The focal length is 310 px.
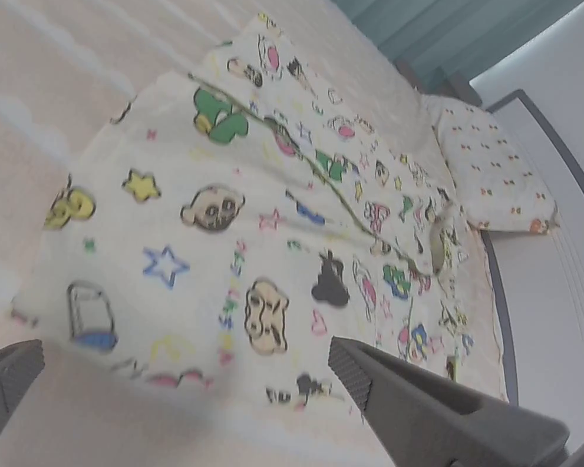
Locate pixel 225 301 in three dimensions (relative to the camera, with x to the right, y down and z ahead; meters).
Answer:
(-0.038, 0.042, 0.182)

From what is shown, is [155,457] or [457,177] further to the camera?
[457,177]

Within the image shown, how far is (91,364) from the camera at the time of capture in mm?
113

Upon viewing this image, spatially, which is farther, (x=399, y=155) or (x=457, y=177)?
(x=457, y=177)

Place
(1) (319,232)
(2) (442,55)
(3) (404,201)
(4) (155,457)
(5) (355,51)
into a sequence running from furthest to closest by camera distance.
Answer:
(2) (442,55) → (5) (355,51) → (3) (404,201) → (1) (319,232) → (4) (155,457)

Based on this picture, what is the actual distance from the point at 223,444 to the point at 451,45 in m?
1.963

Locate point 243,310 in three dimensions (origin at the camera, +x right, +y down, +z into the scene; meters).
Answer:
(-0.029, 0.049, 0.191)

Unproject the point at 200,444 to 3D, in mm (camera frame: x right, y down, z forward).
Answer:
(-40, 114, 143)

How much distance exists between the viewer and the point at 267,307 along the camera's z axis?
0.209m

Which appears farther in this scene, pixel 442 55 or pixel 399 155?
pixel 442 55

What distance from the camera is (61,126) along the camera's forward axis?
131 mm

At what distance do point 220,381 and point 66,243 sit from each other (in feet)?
0.367

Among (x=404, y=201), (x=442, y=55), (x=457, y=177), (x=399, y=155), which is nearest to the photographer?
(x=404, y=201)

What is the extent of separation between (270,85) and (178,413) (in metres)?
0.315

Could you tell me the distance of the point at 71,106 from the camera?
0.457ft

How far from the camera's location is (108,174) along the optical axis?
14.7 cm

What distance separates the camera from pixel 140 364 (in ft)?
0.428

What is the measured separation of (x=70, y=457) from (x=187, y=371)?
0.234 feet

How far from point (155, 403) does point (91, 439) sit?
3.5 cm

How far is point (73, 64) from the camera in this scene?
0.484ft

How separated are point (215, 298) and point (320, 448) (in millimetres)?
138

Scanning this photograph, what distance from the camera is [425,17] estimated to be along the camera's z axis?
4.482 feet

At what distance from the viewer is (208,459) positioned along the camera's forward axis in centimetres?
14.5
